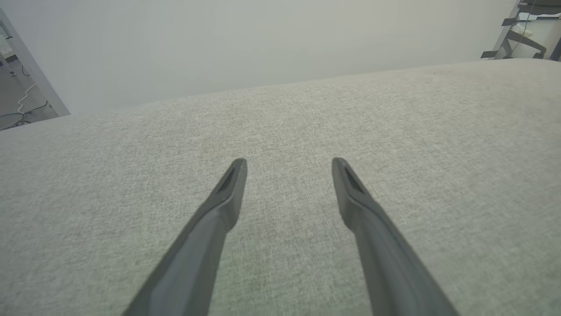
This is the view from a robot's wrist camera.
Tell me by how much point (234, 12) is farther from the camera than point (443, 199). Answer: 12.1 inches
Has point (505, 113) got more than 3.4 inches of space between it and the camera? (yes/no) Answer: yes
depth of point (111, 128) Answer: 8.1 inches
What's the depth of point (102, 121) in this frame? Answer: 8.8 inches
